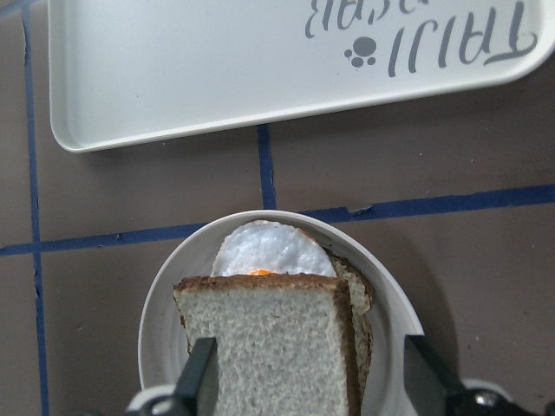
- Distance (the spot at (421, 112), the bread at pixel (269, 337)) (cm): 16.2
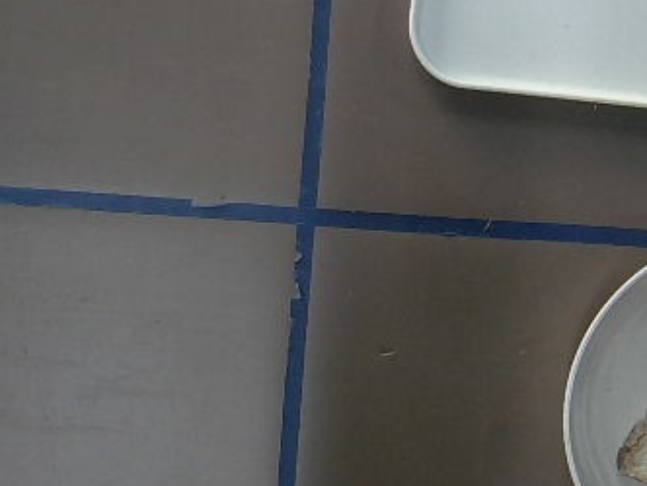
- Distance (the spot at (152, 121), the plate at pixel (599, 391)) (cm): 29.0
